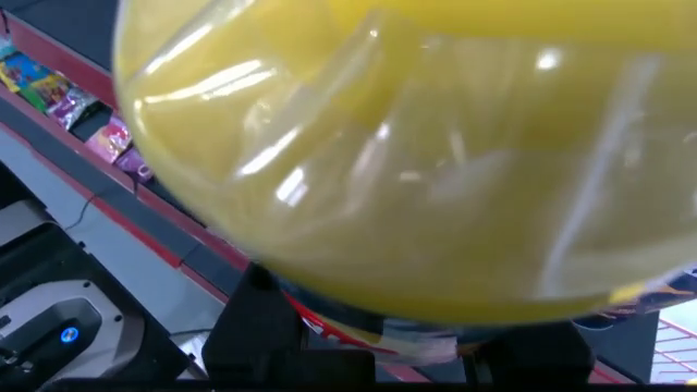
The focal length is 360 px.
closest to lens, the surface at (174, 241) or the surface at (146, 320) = the surface at (146, 320)
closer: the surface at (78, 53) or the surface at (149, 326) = the surface at (149, 326)
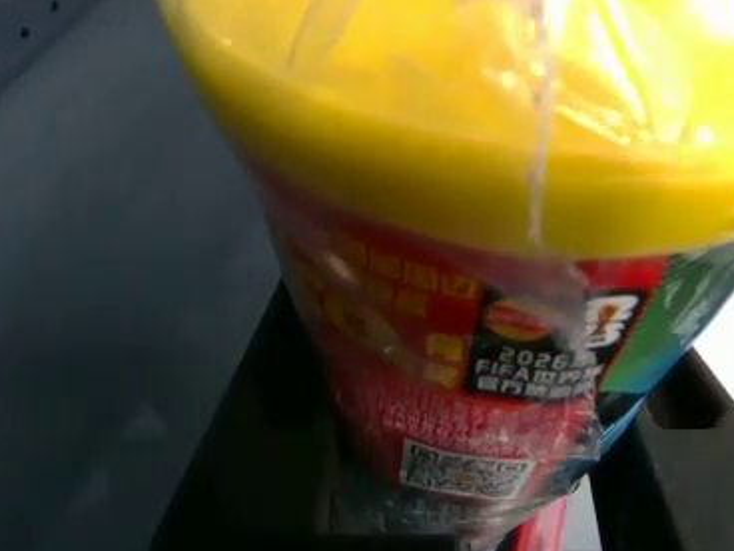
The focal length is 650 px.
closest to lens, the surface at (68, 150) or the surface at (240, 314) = the surface at (240, 314)
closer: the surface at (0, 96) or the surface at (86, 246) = the surface at (86, 246)
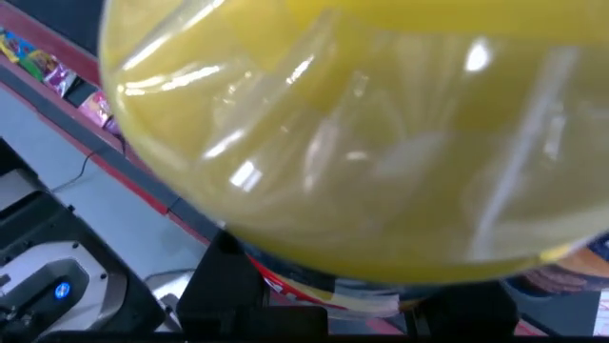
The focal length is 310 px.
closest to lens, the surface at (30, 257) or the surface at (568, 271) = the surface at (568, 271)
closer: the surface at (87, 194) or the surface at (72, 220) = the surface at (72, 220)
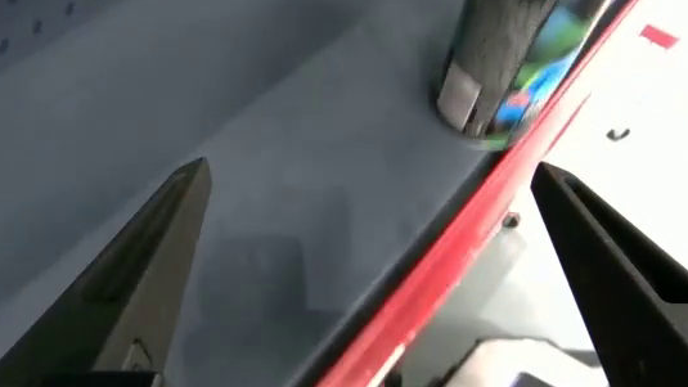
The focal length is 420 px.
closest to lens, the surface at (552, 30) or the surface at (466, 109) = the surface at (552, 30)
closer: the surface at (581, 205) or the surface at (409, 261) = the surface at (581, 205)
